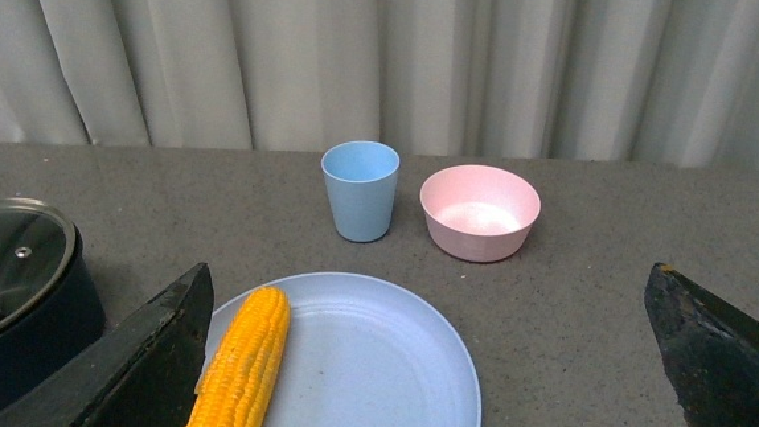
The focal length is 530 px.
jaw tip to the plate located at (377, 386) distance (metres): 0.323
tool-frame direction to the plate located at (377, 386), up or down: down
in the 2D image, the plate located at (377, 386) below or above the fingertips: below
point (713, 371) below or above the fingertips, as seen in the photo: below
